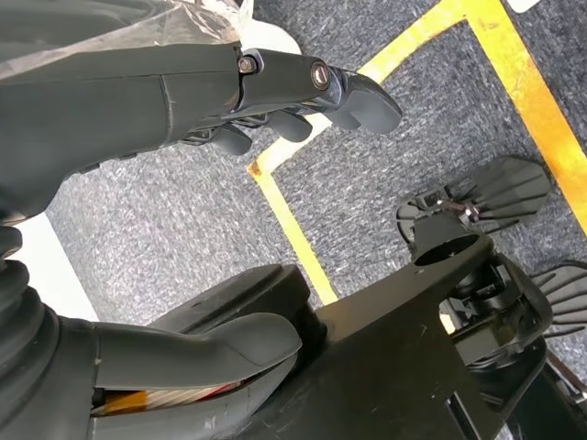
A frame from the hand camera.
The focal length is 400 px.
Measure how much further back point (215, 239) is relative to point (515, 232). It's 0.450 metres farther away.
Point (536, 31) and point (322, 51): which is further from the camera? It would be point (322, 51).
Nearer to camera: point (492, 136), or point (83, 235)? Point (492, 136).
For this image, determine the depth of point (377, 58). It's roughly 0.666 metres from the lens.
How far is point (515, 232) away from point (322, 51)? About 0.452 metres.
